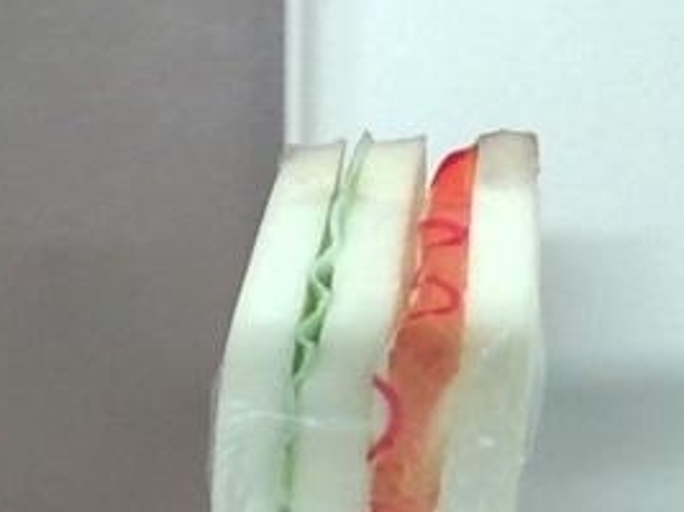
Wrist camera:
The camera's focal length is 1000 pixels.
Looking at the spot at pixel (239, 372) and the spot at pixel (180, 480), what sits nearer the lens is the spot at pixel (239, 372).
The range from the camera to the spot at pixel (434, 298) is 14.7 cm.
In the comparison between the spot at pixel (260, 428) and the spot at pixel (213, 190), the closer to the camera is the spot at pixel (260, 428).
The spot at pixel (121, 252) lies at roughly 30.9 cm from the camera.
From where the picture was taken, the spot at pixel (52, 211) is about 31.1 cm away.
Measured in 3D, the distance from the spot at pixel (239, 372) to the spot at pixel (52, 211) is 18.5 cm.
